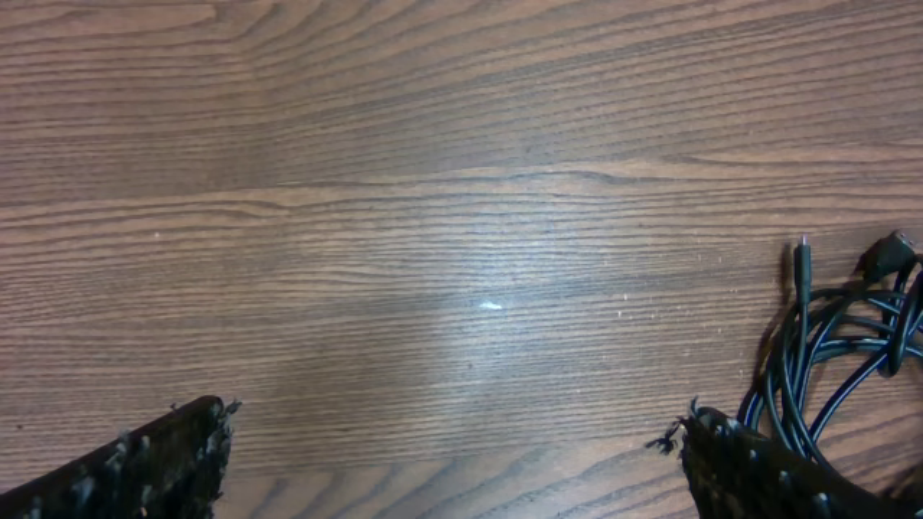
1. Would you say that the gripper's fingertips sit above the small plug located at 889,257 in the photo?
No.
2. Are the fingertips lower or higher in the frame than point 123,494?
Higher.
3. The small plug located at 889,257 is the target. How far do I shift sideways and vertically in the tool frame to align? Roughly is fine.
Right 254 millimetres and down 48 millimetres.
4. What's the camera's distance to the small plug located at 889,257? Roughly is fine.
276 millimetres.
